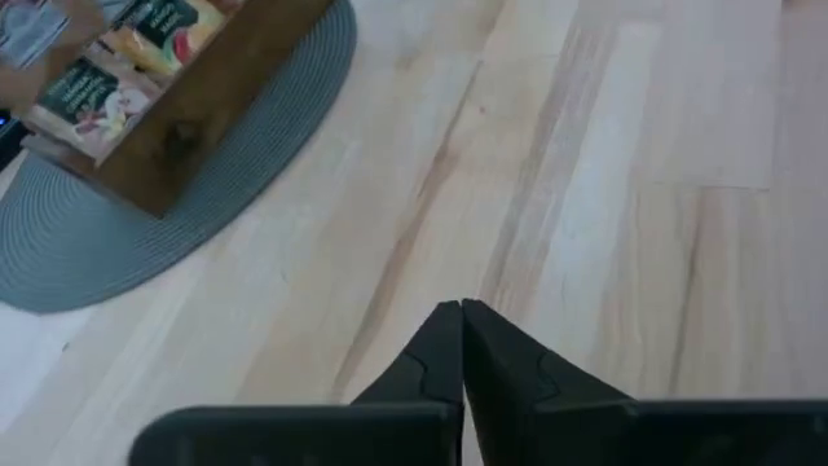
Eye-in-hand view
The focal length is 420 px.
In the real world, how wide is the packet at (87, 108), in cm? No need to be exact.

5 centimetres.

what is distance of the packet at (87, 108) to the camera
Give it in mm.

262 millimetres.

